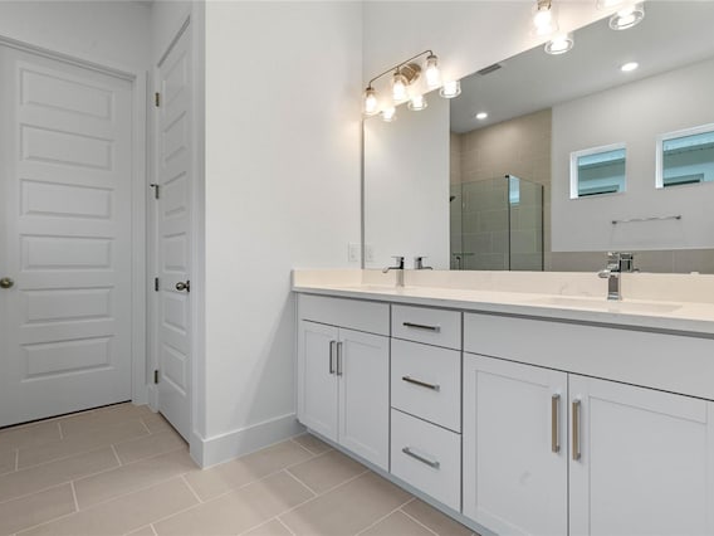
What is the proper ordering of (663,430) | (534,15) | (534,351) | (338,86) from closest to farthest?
(663,430) → (534,351) → (534,15) → (338,86)

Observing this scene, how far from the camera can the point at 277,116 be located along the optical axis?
83.9 inches

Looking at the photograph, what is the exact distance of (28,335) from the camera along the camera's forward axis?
2455mm

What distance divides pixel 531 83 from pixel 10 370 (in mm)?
3224

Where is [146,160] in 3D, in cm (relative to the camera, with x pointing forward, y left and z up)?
(277, 144, 74)

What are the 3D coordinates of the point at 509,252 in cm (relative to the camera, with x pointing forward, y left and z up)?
(183, -72, 7)

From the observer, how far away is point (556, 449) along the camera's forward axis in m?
1.08

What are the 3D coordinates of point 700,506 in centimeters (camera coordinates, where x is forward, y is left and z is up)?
(86, -77, -53)

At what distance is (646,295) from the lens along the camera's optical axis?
55.0 inches

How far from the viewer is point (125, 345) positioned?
2755mm

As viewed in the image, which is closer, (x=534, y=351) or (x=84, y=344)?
(x=534, y=351)

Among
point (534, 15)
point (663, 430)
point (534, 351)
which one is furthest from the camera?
point (534, 15)

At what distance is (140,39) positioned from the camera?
275 centimetres

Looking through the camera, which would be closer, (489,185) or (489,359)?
(489,359)

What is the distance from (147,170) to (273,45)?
129 centimetres

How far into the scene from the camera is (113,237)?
2704 mm

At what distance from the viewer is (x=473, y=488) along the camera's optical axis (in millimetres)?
1296

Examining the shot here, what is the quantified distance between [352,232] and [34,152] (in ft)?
6.45

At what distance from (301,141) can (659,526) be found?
2121 mm

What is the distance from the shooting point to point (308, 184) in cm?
225

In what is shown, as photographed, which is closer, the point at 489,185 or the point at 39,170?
the point at 489,185

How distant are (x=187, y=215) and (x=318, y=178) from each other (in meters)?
0.73

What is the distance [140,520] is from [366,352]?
1.04m
